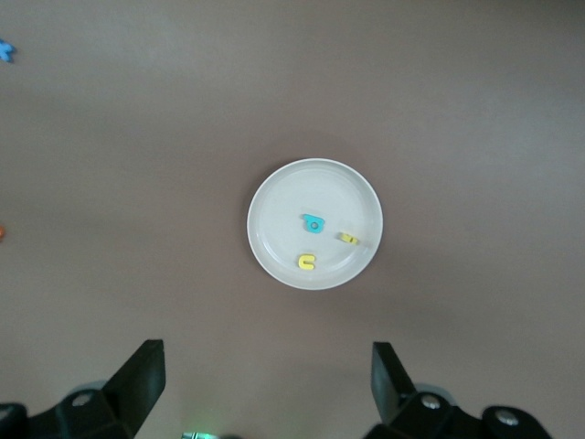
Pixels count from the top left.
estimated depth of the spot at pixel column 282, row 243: 54.2 centimetres
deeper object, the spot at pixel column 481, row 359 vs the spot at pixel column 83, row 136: the spot at pixel column 481, row 359
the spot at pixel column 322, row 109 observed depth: 50.3 centimetres
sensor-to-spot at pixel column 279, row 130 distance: 50.8 centimetres
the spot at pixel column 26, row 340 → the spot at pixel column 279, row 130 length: 53.5 centimetres
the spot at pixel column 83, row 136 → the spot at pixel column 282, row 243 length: 32.6 centimetres
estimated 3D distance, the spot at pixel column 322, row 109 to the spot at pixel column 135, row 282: 39.0 centimetres
